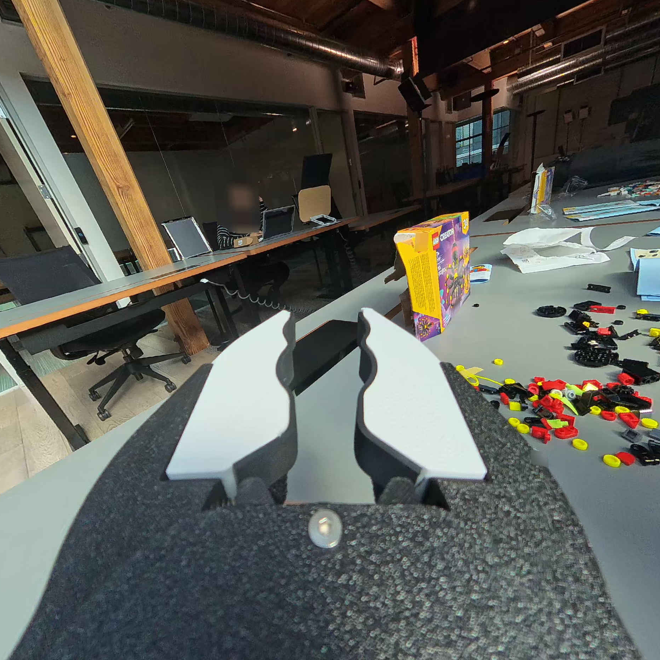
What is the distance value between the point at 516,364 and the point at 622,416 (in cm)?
9.6

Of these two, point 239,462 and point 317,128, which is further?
point 317,128

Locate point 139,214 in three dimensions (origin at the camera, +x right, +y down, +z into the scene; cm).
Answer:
(-133.3, -79.9, 198.6)

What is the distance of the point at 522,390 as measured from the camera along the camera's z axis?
257 millimetres

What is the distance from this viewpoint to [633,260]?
494 mm

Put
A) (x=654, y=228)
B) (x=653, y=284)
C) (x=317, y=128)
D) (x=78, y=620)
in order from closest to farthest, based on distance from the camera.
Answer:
(x=78, y=620) < (x=653, y=284) < (x=654, y=228) < (x=317, y=128)

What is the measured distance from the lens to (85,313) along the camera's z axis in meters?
1.28

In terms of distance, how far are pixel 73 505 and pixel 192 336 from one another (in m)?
2.30

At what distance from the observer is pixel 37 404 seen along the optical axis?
2160 millimetres

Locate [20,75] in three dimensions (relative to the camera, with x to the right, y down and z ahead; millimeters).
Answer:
(-2588, -2122, 2386)

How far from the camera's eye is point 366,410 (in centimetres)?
7.6

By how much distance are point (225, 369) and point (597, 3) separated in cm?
789.2

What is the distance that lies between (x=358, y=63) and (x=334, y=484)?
5676mm

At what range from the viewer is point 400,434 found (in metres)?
0.07

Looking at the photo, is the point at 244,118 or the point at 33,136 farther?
the point at 244,118

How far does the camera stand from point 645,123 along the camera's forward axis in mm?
4027

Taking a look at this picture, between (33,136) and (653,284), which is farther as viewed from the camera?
(33,136)

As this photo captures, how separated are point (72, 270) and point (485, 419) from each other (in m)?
2.55

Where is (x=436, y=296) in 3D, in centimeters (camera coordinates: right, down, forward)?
(14.2, -4.3, 38.0)

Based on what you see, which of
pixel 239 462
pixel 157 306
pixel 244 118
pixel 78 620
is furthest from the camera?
pixel 244 118

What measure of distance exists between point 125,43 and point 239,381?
4523 mm

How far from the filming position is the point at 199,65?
3452 millimetres

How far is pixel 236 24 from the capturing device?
109.28 inches
